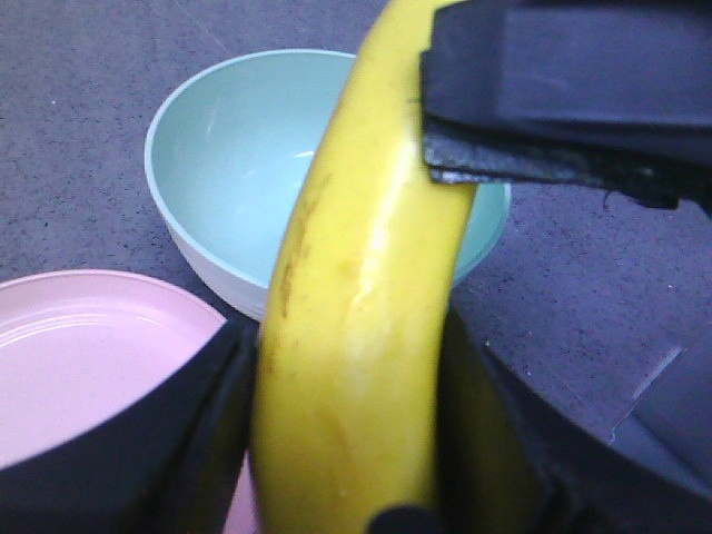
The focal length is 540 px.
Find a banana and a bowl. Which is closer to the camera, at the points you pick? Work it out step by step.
Banana: pixel (342, 447), depth ≈ 10.0 cm
Bowl: pixel (234, 138), depth ≈ 36.3 cm
Comparison: 10.0 < 36.3
Closer to the camera: banana
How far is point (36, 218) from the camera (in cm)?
35.8
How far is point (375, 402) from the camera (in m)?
0.101
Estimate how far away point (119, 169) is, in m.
0.398
